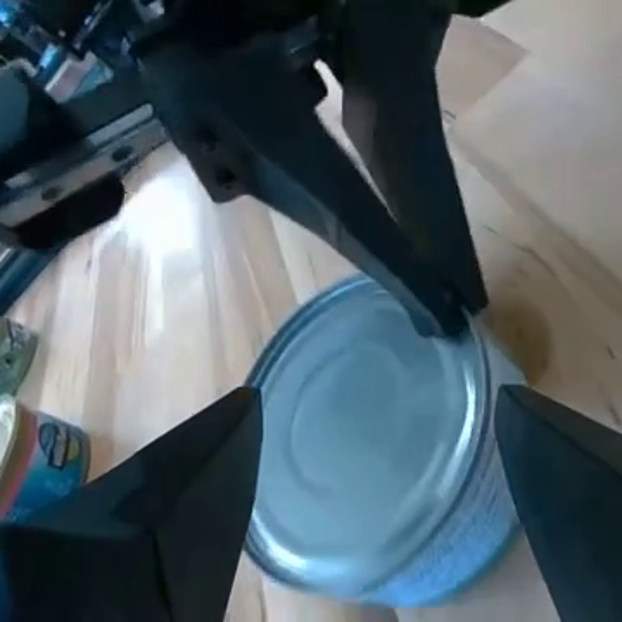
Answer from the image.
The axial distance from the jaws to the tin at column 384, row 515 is 0.014 metres.
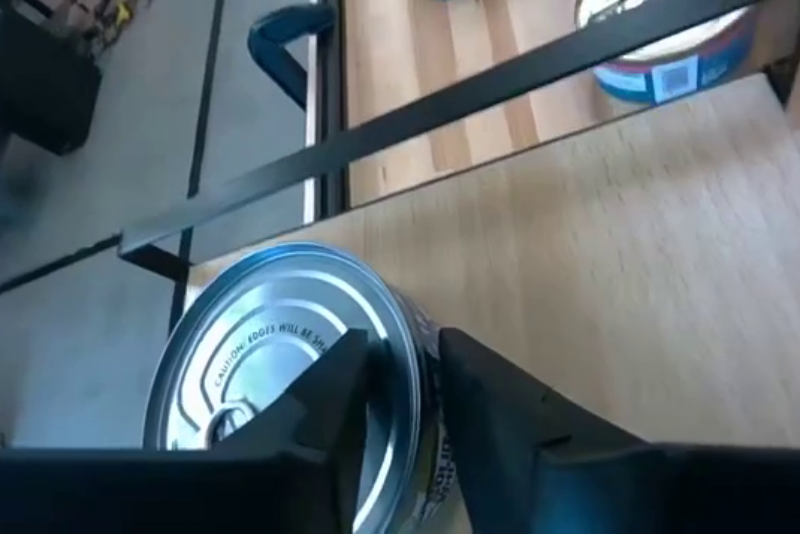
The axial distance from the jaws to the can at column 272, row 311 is 0.010 metres.
